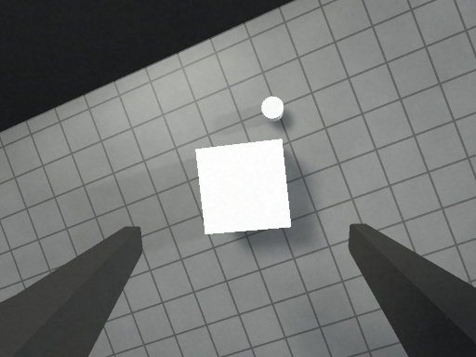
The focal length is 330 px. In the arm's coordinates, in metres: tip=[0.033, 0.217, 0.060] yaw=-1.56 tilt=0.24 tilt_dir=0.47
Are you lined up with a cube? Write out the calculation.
Cube: pixel (244, 187)
Where the gripper would land: (261, 202)
Error right in the picture: about -0.011 m
Error up in the picture: about 0.010 m
Picture right, in the arm's axes = (cos(yaw), sin(yaw)) = (cos(-1.56), sin(-1.56)) = (0.011, -1.000)
Picture up, in the arm's axes = (-sin(yaw), cos(yaw)) = (1.000, 0.011)
Move = error right * picture right + error up * picture up = -0.011 * (0.011, -1.000) + 0.010 * (1.000, 0.011) = (0.010, 0.011) m
Goal = tip + move = (0.033, 0.217) + (0.010, 0.011) = (0.043, 0.228) m
Distance to move = sqrt(0.010^2 + 0.011^2) = 0.015 m
Lined up (within 0.02 m)? 0.015 < 0.02, so yes
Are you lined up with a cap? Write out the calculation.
Cap: pixel (272, 109)
Where the gripper would land: (261, 202)
Error right in the picture: about 0.008 m
Error up in the picture: about 0.065 m
Picture right, in the arm's axes = (cos(yaw), sin(yaw)) = (cos(-1.56), sin(-1.56)) = (0.011, -1.000)
Picture up, in the arm's axes = (-sin(yaw), cos(yaw)) = (1.000, 0.011)
Move = error right * picture right + error up * picture up = 0.008 * (0.011, -1.000) + 0.065 * (1.000, 0.011) = (0.065, -0.007) m
Goal = tip + move = (0.033, 0.217) + (0.065, -0.007) = (0.098, 0.210) m
Distance to move = sqrt(0.065^2 + (-0.007)^2) = 0.065 m
Lined up (within 0.02 m)? 0.065 >= 0.02, so no
